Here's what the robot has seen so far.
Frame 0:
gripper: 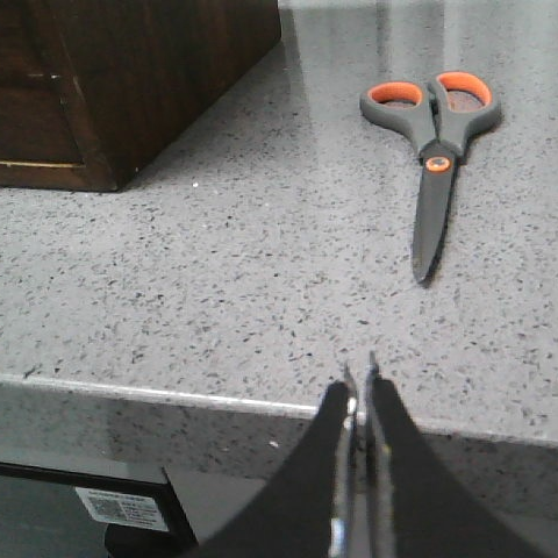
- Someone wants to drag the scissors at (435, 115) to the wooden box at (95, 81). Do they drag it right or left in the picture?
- left
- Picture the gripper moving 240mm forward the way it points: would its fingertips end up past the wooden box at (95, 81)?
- yes
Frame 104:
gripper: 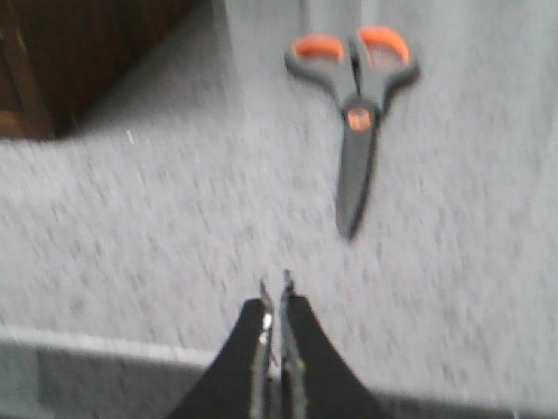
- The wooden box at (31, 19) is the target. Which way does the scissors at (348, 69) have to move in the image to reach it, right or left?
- left
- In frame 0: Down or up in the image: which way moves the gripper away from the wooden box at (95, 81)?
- down
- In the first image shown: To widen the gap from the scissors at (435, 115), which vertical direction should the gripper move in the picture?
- down
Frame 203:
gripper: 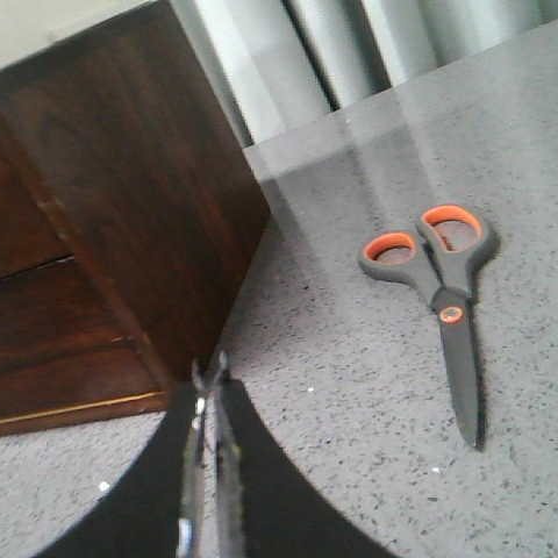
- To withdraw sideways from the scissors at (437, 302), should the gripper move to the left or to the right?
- left
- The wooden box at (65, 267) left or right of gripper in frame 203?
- left
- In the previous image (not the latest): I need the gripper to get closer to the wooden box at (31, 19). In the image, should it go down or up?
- up
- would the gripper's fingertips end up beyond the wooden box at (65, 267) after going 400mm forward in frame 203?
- yes
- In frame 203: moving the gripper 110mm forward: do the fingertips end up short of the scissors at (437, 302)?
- yes
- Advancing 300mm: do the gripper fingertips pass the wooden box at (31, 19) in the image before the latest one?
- yes
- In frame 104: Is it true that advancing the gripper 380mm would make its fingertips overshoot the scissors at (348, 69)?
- yes
